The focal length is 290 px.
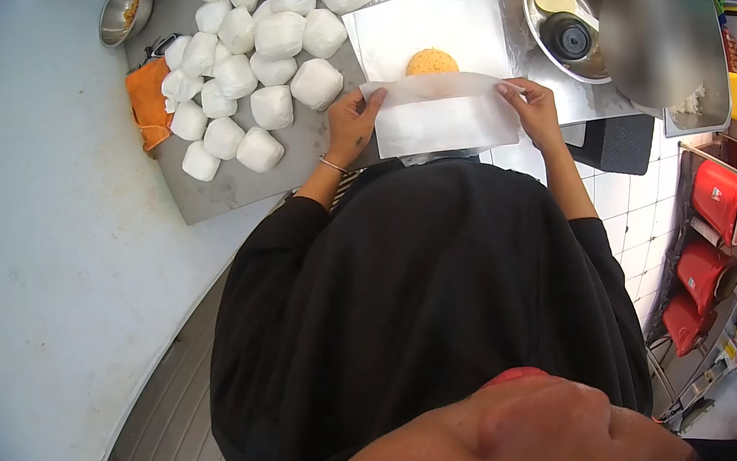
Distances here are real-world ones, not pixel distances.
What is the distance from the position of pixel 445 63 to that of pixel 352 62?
6.17 inches

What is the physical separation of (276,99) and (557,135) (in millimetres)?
456

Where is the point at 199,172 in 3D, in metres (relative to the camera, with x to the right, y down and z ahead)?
(-0.355, -0.118, 0.534)

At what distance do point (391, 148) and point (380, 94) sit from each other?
4.32 inches

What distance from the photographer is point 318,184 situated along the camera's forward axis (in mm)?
421

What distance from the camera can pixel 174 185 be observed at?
23.34 inches

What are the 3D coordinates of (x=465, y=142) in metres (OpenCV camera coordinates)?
(0.166, -0.153, 0.475)

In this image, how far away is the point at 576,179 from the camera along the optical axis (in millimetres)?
355

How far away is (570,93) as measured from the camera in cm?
42.0

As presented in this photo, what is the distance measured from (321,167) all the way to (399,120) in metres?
0.160

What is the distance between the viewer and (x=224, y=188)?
0.577 metres

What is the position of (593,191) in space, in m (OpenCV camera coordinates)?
(1.221, -0.212, 1.247)

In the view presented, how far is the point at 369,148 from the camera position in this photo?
49.3 centimetres

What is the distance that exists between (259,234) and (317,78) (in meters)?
0.260

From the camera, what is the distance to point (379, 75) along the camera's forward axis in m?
0.444

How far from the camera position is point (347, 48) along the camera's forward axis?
1.398 feet

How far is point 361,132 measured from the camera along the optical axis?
418mm

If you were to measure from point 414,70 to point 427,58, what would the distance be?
2.9 centimetres
